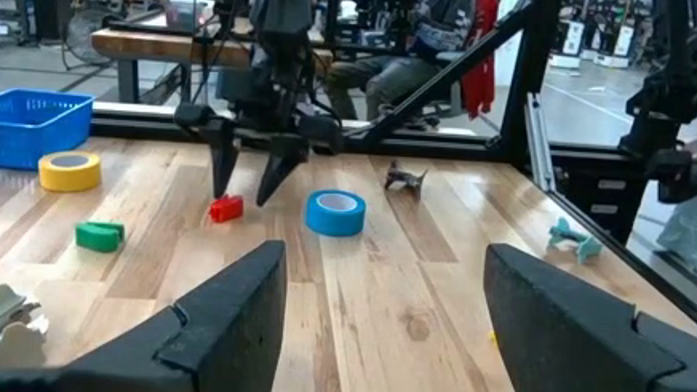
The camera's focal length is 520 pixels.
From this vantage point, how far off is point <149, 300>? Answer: Point <149, 300> sits about 402 mm away.
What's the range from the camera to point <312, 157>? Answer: That's 742 mm.
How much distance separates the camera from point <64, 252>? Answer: About 450 mm.
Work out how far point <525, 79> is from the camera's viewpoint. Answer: I'd say 776 mm.
